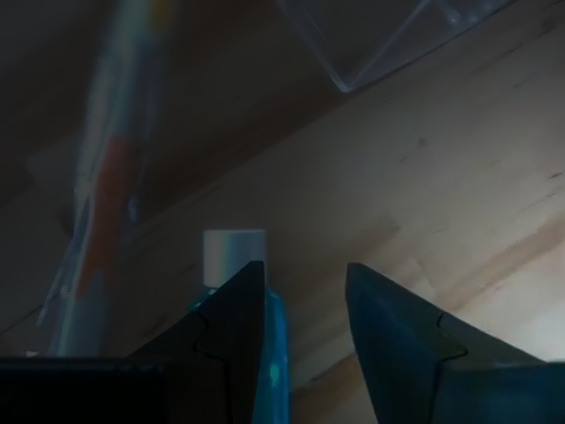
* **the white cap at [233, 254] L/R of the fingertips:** left
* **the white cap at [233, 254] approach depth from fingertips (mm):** 34
